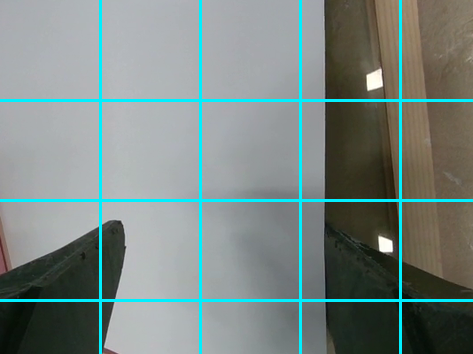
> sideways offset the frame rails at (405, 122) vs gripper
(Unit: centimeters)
right: 8.4 centimetres
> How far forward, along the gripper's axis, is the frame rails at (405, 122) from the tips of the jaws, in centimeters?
4.7 centimetres
